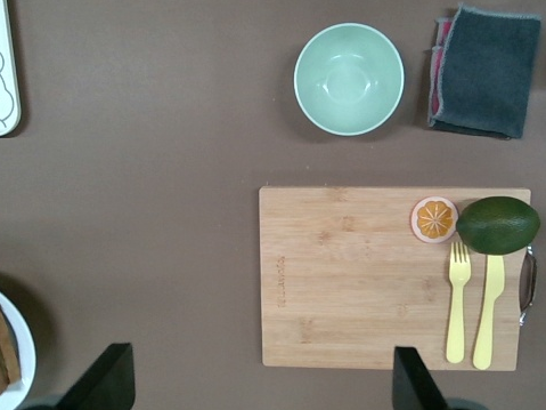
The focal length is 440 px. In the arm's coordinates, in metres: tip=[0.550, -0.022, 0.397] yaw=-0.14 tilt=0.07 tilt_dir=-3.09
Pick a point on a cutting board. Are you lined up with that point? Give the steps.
Cutting board: pixel (353, 288)
Going straight down, the gripper lands at: (307, 203)
Error right in the picture ≈ 0.059 m
Error up in the picture ≈ -0.110 m
Picture right, in the arm's axes = (cos(yaw), sin(yaw)) = (cos(-0.14), sin(-0.14)) = (0.990, -0.140)
Picture up, in the arm's axes = (-sin(yaw), cos(yaw)) = (0.140, 0.990)
Move = error right × picture right + error up × picture up = 0.059 × (0.990, -0.140) + (-0.110) × (0.140, 0.990) = (0.043, -0.117) m
New position = tip + move = (0.550, -0.022) + (0.043, -0.117) = (0.593, -0.139) m
Distance to move = √(0.043² + (-0.117)²) = 0.125 m
Lined up (within 0.02 m)? 0.125 ≥ 0.02, so no
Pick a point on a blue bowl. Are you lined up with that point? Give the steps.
Blue bowl: pixel (348, 71)
Going straight down, the gripper lands at: (307, 203)
Error right in the picture ≈ 0.050 m
Error up in the picture ≈ 0.159 m
Picture right, in the arm's axes = (cos(yaw), sin(yaw)) = (cos(-0.14), sin(-0.14)) = (0.990, -0.140)
Picture up, in the arm's axes = (-sin(yaw), cos(yaw)) = (0.140, 0.990)
Move = error right × picture right + error up × picture up = 0.050 × (0.990, -0.140) + 0.159 × (0.140, 0.990) = (0.072, 0.150) m
New position = tip + move = (0.550, -0.022) + (0.072, 0.150) = (0.622, 0.128) m
Distance to move = √(0.072² + 0.150²) = 0.166 m
Lined up (within 0.02 m)? 0.166 ≥ 0.02, so no
